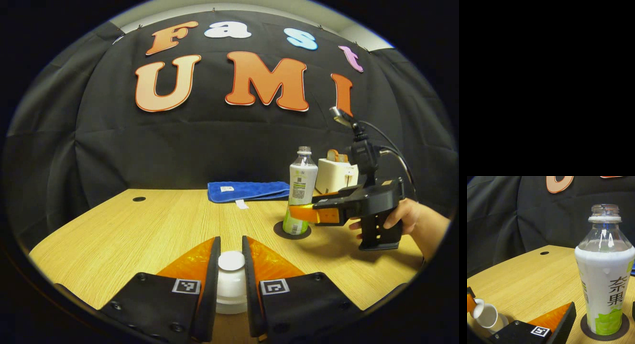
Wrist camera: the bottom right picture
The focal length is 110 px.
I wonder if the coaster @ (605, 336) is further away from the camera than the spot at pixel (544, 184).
no
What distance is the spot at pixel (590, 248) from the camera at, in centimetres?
8.2 centimetres or so.
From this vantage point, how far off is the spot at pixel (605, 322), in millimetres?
Depth: 106 millimetres.
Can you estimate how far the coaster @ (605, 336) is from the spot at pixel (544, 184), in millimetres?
Around 794 millimetres.
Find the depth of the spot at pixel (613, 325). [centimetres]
Its depth is about 10.8 centimetres.
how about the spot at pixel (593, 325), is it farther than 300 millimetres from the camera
no
